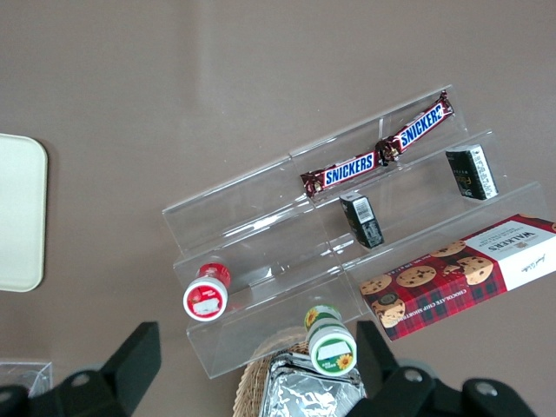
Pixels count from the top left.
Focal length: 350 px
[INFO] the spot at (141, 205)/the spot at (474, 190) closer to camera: spot at (474, 190)
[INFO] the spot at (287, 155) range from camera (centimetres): 57
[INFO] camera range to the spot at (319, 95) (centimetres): 57
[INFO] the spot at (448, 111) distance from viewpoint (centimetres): 53
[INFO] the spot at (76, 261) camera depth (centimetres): 58
